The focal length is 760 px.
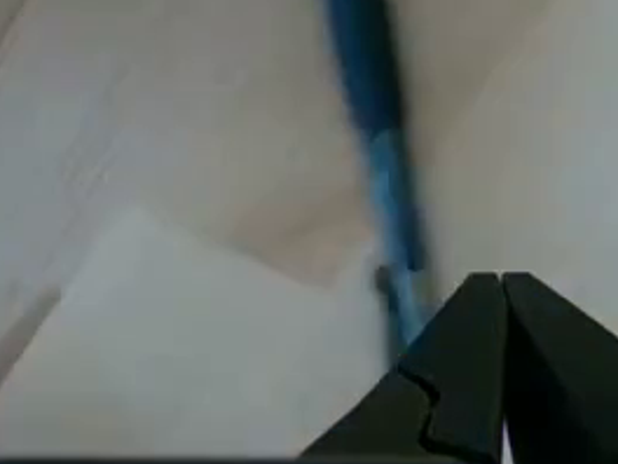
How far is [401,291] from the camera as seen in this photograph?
0.569 feet

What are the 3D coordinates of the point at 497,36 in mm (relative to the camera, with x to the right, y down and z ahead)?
(38, -40, 148)

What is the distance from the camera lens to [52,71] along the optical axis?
5.28 inches

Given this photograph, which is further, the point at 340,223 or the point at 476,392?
the point at 340,223

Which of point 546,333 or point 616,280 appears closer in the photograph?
point 546,333

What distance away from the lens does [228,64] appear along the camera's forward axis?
0.140 metres

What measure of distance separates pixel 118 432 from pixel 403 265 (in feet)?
0.234

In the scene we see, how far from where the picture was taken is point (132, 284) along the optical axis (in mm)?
158

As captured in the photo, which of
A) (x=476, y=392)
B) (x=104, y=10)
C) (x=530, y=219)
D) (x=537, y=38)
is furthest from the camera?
(x=530, y=219)

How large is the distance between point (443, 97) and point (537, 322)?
7.8cm

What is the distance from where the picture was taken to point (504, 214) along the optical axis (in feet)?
0.563

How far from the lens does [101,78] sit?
0.137 m

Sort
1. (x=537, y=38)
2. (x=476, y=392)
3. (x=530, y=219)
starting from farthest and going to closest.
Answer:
(x=530, y=219) > (x=537, y=38) > (x=476, y=392)

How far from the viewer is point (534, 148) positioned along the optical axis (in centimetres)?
16.4

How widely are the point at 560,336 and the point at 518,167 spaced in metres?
0.090

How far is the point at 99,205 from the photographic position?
0.486 feet

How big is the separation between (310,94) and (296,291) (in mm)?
45

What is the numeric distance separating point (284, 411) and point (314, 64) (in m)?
0.085

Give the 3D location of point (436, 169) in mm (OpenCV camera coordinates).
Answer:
(28, -13, 161)

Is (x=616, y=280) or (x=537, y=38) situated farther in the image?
(x=616, y=280)

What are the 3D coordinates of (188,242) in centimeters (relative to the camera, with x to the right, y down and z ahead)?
(-2.3, 0.2, 15.6)

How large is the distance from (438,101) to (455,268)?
43mm

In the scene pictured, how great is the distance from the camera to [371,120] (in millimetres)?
149
